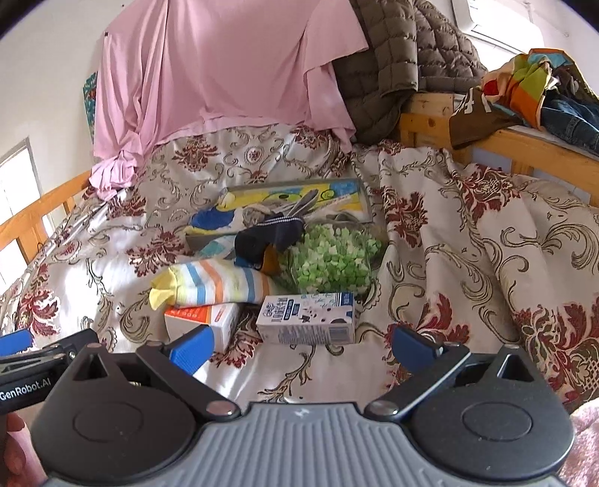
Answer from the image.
Q: For the log: distance between the dark navy sock at (x=270, y=236) and the brown quilted jacket at (x=404, y=56)? No need to be exact.
A: 690 mm
Q: For the log: distance between the spot at pixel (x=142, y=159) and the pink sheet at (x=221, y=71)? No need to be exact.
A: 496 mm
Q: For the log: distance between the white milk carton at (x=307, y=318) and the spot at pixel (x=157, y=236)? No need to be exact.
A: 436 mm
